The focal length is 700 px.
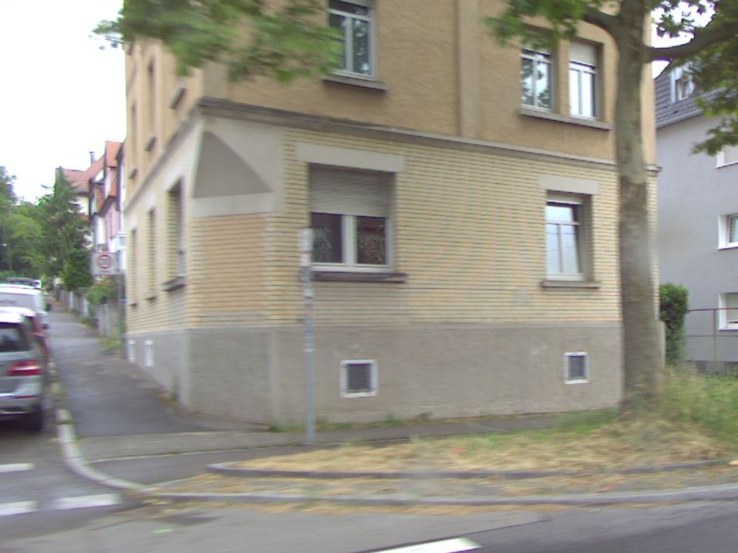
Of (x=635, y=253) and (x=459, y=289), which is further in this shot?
(x=459, y=289)

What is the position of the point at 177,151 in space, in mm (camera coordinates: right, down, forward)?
(-3345, -2096, 12821)

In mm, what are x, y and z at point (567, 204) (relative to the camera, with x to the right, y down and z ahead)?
(5017, -1761, 17263)

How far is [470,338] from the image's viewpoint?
13.0m

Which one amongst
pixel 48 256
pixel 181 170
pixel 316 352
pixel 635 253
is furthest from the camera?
pixel 48 256

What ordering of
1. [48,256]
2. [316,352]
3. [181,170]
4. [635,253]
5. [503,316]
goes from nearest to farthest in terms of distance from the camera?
1. [635,253]
2. [316,352]
3. [181,170]
4. [503,316]
5. [48,256]

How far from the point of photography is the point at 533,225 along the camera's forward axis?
45.7 feet

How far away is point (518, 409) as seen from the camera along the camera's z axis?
13222 mm

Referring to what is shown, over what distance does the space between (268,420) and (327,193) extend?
3.86 metres

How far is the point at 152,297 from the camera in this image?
51.3 ft

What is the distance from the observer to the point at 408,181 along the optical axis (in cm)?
1280

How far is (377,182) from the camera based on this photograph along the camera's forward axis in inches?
501

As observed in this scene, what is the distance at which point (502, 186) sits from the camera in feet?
44.8

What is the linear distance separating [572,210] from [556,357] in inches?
199

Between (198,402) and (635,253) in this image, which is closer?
(635,253)

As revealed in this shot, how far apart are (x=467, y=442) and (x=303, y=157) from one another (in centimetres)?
630

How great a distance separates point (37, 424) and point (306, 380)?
409 cm

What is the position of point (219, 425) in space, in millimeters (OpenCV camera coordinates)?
(-2328, 2260, 11105)

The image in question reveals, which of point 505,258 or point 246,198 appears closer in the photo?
point 246,198

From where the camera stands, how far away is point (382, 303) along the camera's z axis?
12407 mm

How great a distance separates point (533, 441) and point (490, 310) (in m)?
6.33

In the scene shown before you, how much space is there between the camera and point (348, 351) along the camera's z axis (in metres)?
12.0

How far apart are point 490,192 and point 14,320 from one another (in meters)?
8.31
